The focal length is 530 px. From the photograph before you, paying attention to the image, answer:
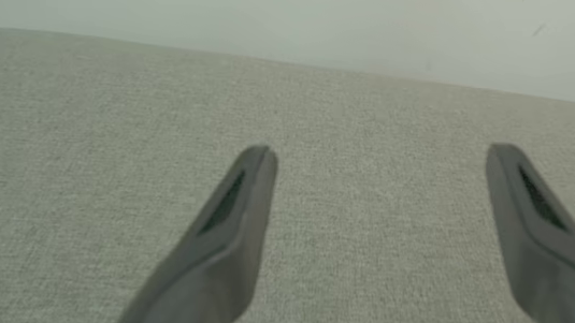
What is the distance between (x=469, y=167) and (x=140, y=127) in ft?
0.622

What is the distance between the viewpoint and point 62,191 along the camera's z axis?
0.847 ft

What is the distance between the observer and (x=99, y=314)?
20.7cm

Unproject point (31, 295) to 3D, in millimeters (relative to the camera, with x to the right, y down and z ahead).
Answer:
(-93, 49, 212)

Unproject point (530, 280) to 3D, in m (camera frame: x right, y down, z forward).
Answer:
(0.038, 0.019, 0.078)

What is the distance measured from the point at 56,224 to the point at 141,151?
60 mm

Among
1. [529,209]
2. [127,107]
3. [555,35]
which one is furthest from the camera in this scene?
[555,35]

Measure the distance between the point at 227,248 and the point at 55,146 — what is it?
0.230 metres

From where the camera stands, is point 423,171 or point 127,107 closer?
point 423,171

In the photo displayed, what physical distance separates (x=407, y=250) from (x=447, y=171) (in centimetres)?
7.4

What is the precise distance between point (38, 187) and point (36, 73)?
123 millimetres

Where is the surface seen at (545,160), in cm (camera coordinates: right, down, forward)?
(16.5, 0.0, 31.8)

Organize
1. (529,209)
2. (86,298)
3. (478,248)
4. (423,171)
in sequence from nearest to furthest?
(529,209) < (86,298) < (478,248) < (423,171)

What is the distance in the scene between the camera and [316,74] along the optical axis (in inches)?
15.47

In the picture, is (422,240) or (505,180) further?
(422,240)

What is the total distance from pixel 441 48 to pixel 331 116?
0.328m

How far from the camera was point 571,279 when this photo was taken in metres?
0.070

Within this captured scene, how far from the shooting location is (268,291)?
219 millimetres

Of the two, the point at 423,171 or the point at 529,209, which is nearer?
the point at 529,209

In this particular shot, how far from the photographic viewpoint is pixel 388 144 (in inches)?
12.37

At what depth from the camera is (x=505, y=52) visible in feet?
1.988

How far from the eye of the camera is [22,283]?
216mm

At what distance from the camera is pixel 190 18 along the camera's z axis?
603 mm
